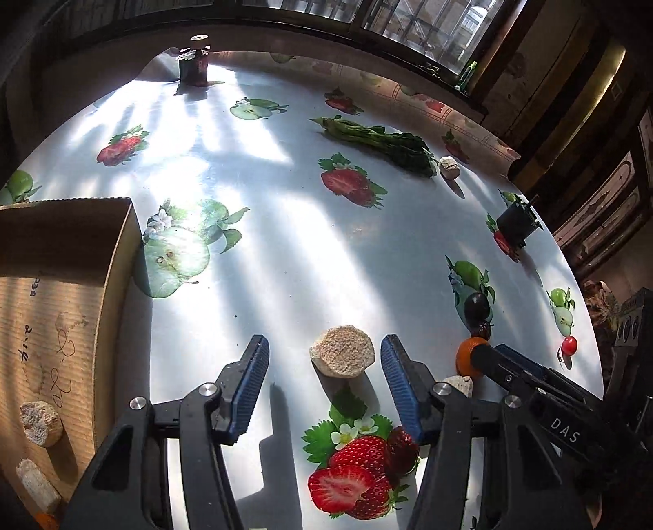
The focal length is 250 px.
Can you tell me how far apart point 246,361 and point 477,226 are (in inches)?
13.23

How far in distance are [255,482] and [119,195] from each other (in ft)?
0.772

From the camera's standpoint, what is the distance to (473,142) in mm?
449

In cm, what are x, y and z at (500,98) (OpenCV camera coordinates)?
(90.3, -90.4, 80.6)

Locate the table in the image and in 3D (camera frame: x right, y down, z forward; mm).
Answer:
(309,253), at (-11, -15, 183)

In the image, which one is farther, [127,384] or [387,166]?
[387,166]

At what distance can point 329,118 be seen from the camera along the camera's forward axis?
281mm

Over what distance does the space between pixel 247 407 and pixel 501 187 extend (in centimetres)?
61.7

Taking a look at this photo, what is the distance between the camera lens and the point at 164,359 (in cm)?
11.4

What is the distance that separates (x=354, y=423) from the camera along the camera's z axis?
0.129 m

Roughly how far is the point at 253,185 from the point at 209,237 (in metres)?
0.068

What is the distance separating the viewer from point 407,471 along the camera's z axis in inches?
4.63

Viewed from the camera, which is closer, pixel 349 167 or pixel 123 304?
pixel 123 304

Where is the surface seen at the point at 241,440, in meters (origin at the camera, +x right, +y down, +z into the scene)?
(-0.044, 0.088, 0.106)

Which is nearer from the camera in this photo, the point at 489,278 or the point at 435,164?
the point at 489,278

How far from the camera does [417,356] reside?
16.5 cm

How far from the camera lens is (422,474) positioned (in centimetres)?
11.9

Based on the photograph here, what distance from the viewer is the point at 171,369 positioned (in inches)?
4.45
